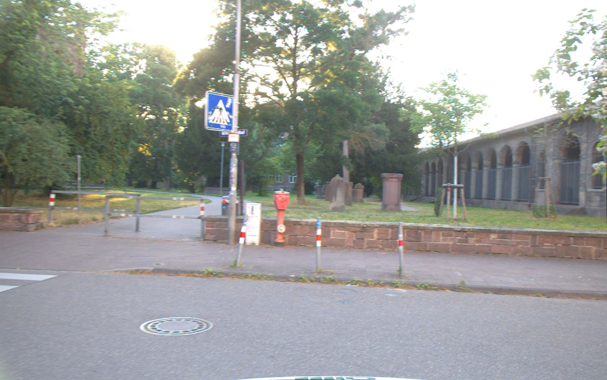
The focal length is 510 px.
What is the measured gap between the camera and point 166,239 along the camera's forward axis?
1295 cm

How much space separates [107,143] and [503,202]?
29.4 metres

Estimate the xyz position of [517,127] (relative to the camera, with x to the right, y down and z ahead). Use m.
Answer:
(17.28, -4.71, 42.13)

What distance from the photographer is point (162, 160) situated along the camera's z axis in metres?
74.7

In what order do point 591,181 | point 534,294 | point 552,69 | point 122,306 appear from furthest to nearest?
point 591,181
point 552,69
point 534,294
point 122,306

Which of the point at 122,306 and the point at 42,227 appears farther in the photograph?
the point at 42,227

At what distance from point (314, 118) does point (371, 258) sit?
16419 millimetres

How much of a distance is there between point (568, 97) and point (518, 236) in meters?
3.14

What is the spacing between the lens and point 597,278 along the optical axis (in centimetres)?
965

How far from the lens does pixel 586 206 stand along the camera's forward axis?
1112 inches

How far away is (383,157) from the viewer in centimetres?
4766

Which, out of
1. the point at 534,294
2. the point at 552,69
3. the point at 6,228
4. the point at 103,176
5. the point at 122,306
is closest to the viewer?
the point at 122,306

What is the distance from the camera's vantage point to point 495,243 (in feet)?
39.1

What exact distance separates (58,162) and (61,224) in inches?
69.2

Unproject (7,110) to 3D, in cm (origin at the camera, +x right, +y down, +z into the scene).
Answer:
(-966, -234, 1637)

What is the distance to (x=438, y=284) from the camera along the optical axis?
8795 mm

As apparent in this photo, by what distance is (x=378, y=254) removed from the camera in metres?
11.5

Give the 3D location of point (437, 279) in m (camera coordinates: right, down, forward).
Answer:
(2.32, 1.57, 9.16)

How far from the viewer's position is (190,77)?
97.2 feet

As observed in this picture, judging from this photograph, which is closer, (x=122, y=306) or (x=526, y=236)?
(x=122, y=306)

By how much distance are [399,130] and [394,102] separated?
11.0 ft

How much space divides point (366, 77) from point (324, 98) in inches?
181

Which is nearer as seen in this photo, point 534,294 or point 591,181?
point 534,294
